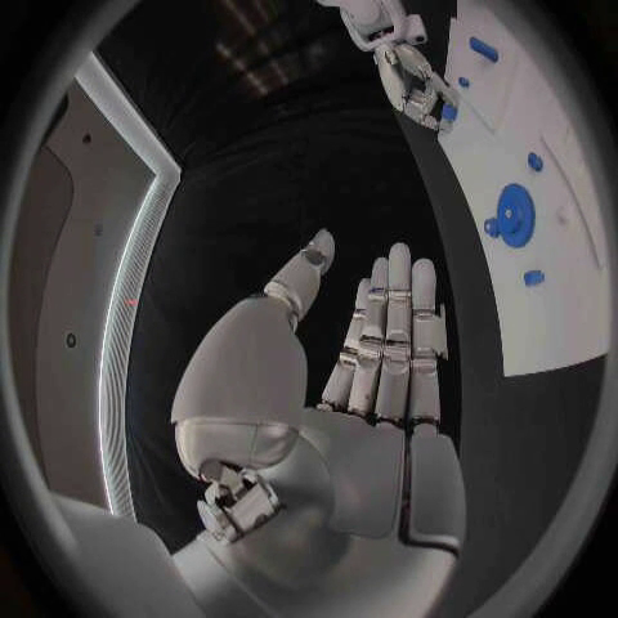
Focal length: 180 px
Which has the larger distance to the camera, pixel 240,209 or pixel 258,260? pixel 240,209
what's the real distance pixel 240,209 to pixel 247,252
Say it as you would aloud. two hundred ninety millimetres
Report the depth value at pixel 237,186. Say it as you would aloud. nine hundred seventy-eight millimetres
